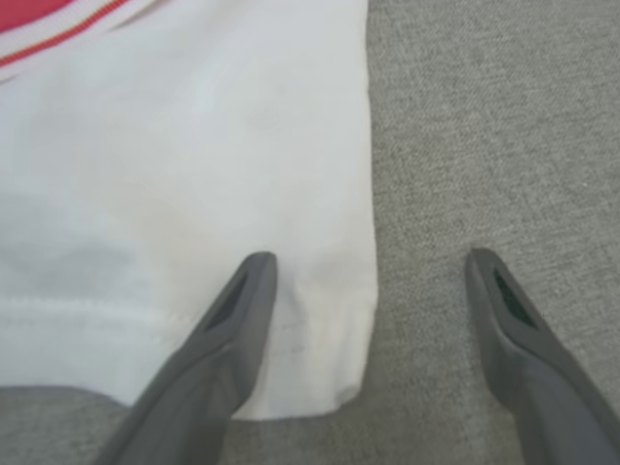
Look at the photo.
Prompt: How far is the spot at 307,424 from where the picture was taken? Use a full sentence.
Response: The distance from the camera to the spot at 307,424 is 91mm.

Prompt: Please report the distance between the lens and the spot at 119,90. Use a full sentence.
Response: The scene depth at the spot at 119,90 is 122mm.

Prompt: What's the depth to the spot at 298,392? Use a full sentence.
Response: The camera's distance to the spot at 298,392 comes out to 95mm.

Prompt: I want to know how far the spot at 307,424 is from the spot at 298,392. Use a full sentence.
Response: Measured point to point, the spot at 307,424 and the spot at 298,392 are 6mm apart.

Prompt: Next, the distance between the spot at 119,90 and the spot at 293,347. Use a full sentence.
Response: The distance of the spot at 119,90 from the spot at 293,347 is about 74mm.

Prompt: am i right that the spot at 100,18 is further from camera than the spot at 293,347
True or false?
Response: true

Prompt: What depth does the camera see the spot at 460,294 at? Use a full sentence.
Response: The range from the camera to the spot at 460,294 is 96mm.

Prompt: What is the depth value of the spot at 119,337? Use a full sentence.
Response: Measured from the camera, the spot at 119,337 is 102mm away.

